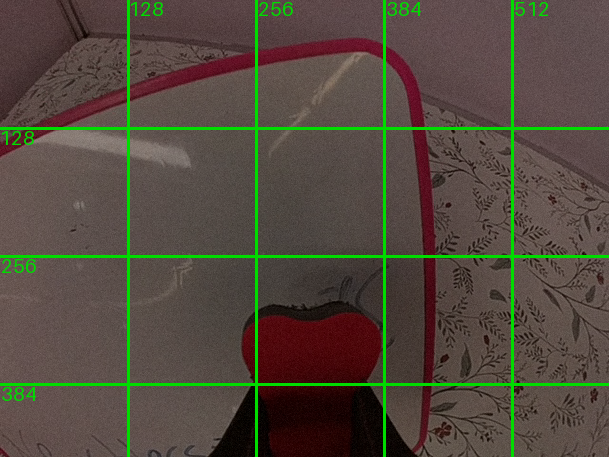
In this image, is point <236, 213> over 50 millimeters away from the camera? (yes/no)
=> Yes.
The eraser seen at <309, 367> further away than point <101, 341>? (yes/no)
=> No.
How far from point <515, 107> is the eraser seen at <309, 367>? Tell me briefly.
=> My estimate is 467 millimeters.
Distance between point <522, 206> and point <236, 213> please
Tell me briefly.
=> Around 366 millimeters, point to point.
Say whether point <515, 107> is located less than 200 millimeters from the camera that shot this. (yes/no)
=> No.
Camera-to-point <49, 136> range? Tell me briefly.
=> I'd estimate 97 millimeters.
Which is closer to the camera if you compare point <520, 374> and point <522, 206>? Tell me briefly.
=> That's point <520, 374>.
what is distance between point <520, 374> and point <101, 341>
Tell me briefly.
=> Close to 351 millimeters.
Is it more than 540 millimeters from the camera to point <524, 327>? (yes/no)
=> No.
